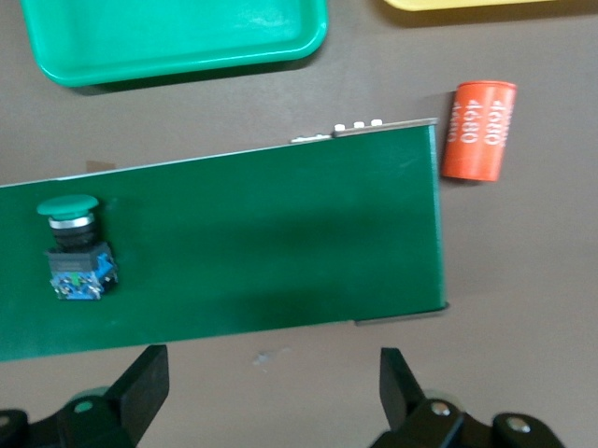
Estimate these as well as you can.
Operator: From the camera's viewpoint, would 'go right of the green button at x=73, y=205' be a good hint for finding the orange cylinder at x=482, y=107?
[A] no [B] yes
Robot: B
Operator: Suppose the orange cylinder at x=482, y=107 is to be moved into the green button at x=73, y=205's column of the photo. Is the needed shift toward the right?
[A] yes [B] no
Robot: B
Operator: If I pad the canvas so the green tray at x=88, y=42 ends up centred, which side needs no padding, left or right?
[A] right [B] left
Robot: A
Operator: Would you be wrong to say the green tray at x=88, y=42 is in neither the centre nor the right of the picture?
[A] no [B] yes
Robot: A
